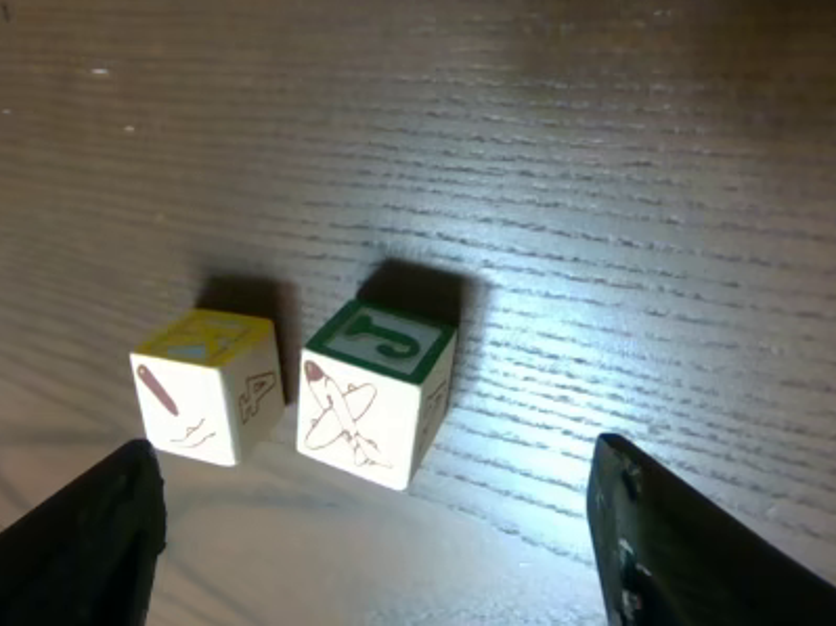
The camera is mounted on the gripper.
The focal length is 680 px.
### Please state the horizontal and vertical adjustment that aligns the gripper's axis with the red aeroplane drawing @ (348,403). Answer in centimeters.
left: 0.3 centimeters; down: 2.6 centimeters

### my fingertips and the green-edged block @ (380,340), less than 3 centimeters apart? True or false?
false

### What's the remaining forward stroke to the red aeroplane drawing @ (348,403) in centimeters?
about 5.5 centimeters

